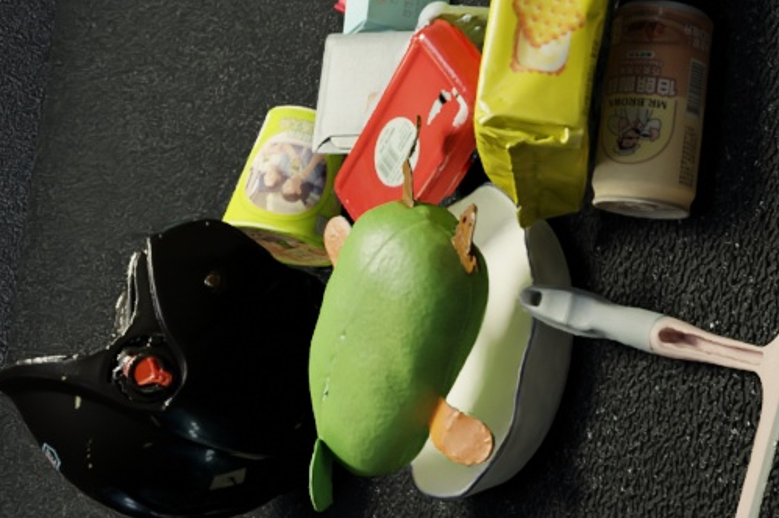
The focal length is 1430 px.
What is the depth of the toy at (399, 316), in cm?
90.8
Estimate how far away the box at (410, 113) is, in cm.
100.0
